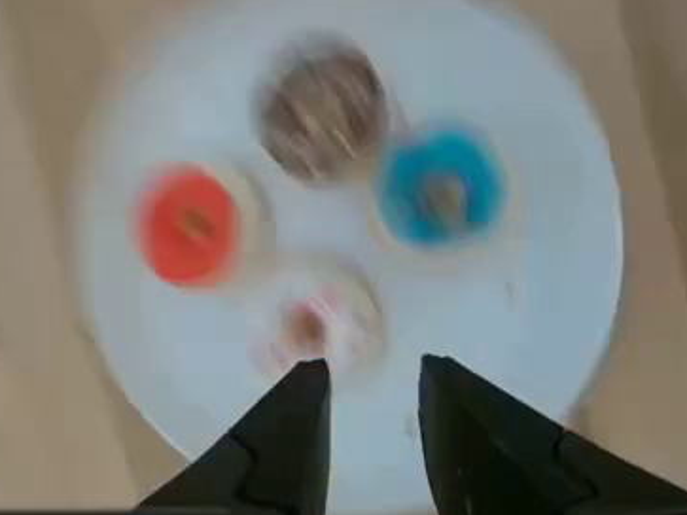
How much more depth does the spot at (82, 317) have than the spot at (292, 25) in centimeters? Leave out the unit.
3.8
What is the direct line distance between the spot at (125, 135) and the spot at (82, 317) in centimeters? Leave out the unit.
8.1
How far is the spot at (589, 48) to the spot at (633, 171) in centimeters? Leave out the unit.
4.3
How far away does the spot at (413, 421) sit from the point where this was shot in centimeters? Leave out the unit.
22.7
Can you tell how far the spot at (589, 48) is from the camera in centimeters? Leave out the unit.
20.6
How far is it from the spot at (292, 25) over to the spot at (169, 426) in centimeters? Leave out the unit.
16.4
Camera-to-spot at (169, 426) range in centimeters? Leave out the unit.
24.8
